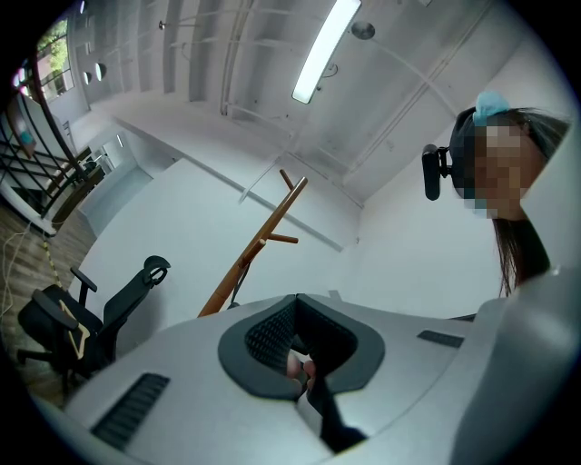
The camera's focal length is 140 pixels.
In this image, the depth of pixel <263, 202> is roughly 1.46 metres.
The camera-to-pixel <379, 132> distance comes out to 1.31 metres.
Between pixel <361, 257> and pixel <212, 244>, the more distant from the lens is pixel <361, 257>.
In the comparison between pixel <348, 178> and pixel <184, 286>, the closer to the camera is pixel <184, 286>.
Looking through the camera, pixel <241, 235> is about 1.23 metres away.
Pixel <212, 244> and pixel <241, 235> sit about 0.27 metres from each other.
